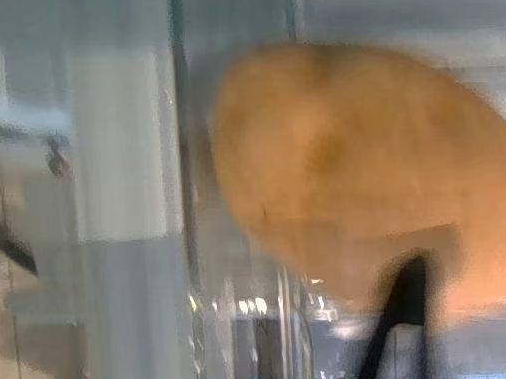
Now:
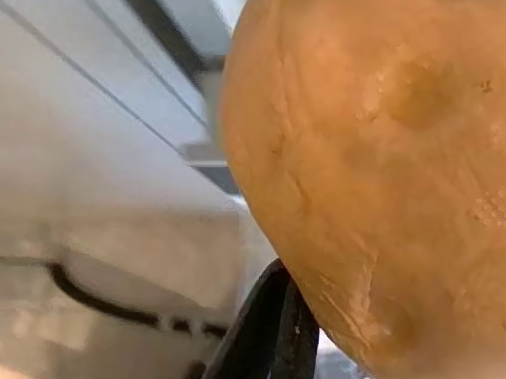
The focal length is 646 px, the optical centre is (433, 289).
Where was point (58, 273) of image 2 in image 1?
out of view
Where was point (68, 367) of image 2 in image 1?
[24, 338]
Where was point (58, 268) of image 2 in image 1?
out of view
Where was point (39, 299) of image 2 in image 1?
out of view
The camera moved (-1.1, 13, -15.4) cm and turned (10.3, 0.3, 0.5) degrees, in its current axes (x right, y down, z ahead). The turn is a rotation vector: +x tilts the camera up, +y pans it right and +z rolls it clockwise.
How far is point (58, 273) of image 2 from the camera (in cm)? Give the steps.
In image 1: out of view, so can't triangulate
Depth ≈ 113.9 cm
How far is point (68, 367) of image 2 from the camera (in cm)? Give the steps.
In image 1: (24, 338)
Lens distortion: small
Without the rotation = (24, 338) rotated by (-10.3, -0.3, -0.5) degrees = (7, 462)
Shift in y = 462 - 367 = 95 px
Pixels from centre = 462 - 289 = 173 px
Depth = (focal length · move down - pixels from centre · move ahead) / shift = (646 · 13 - 173 · (-15.4)) / 95 = (8398 - (-2664.2)) / 95 = 11062.2 / 95 = 116.4 cm
